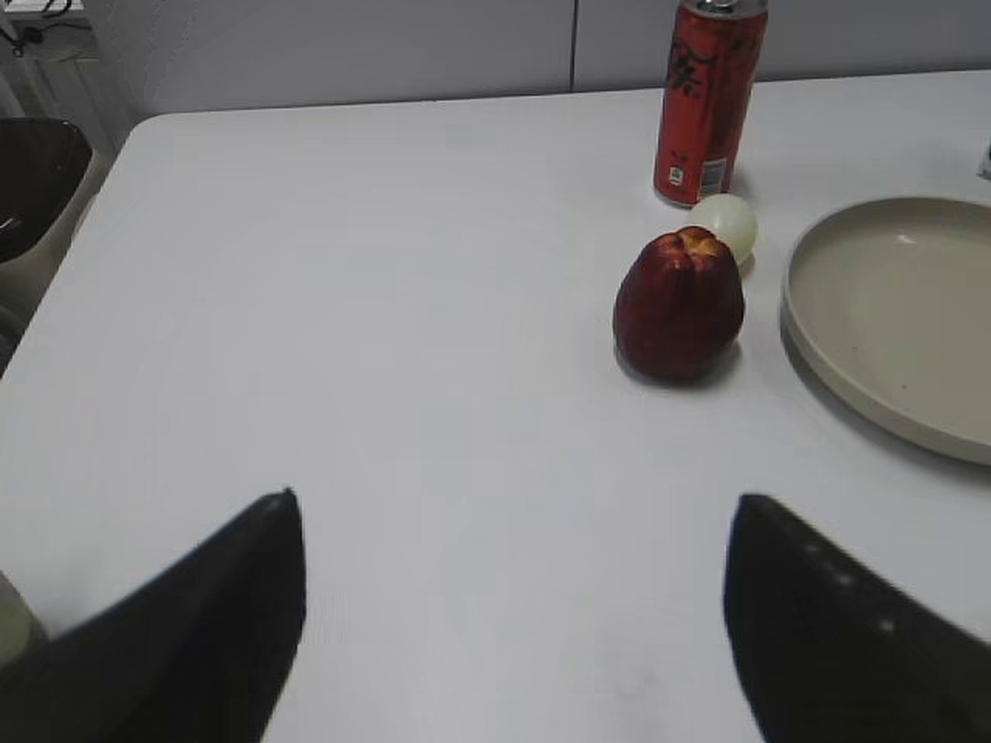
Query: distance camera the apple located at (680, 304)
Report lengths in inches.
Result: approx. 16.4 in
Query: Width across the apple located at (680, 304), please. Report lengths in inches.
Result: approx. 2.8 in
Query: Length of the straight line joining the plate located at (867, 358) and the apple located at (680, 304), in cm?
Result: approx. 13.1 cm
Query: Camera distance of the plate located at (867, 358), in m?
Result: approx. 0.458 m
